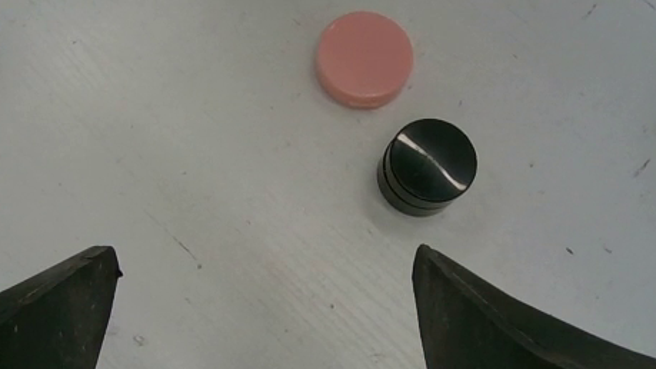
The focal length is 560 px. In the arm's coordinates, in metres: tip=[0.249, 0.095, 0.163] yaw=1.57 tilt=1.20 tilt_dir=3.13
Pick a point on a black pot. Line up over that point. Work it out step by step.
Black pot: at (428, 165)
Going straight down, the gripper lands at: (262, 318)
Gap right in the picture ≈ 0.081 m
Gap up in the picture ≈ 0.073 m
Picture right, in the arm's axes = (cos(yaw), sin(yaw)) = (cos(1.57), sin(1.57)) = (0.001, 1.000)
Picture up, in the arm's axes = (-sin(yaw), cos(yaw)) = (-1.000, 0.001)
Move = gap right * picture right + gap up * picture up = 0.081 * (0.001, 1.000) + 0.073 * (-1.000, 0.001) = (-0.073, 0.081) m
Target = tip + move = (0.249, 0.095) + (-0.073, 0.081) = (0.176, 0.176) m
Distance to move = sqrt((-0.073)^2 + 0.081^2) = 0.109 m
Lined up already (within 0.02 m)? 0.109 >= 0.02, so no
